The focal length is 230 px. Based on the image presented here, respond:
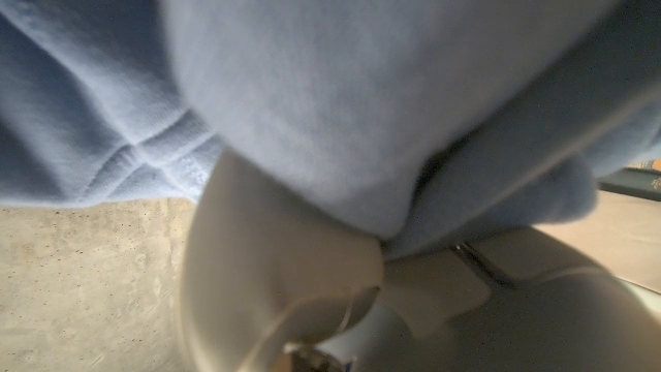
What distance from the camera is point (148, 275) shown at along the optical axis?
2.793 feet

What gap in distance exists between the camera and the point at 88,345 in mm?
765

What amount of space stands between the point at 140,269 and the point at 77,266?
0.17 metres

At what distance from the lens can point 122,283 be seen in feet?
2.59

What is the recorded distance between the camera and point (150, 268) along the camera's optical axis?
0.85 m

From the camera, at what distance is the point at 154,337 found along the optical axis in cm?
94.3

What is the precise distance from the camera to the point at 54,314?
67.2 cm

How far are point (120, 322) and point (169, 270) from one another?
0.21 metres

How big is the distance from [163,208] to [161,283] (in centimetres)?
29.2

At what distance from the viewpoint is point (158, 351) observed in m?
0.98

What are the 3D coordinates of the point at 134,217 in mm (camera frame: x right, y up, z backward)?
(-637, -72, -762)

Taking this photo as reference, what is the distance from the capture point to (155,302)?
90.2cm

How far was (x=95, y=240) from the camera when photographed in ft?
2.29

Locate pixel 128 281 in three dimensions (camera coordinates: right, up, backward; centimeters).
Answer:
(-69.5, -28.3, -80.5)

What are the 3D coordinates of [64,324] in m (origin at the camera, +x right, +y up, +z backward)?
(-0.795, -0.365, -0.697)
